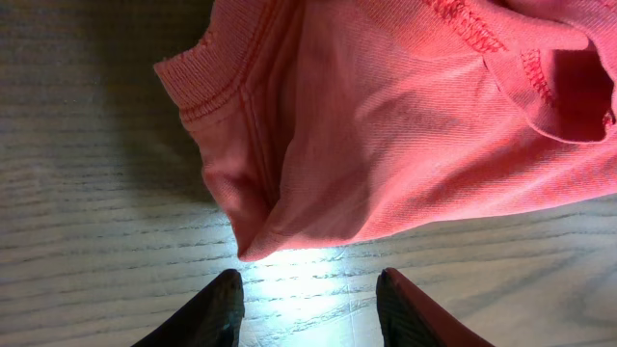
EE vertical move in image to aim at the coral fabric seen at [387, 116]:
Up
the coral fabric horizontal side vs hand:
Right
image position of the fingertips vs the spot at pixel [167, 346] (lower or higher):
Higher
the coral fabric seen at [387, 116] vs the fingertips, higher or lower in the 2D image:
Higher
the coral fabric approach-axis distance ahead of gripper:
1.8 cm
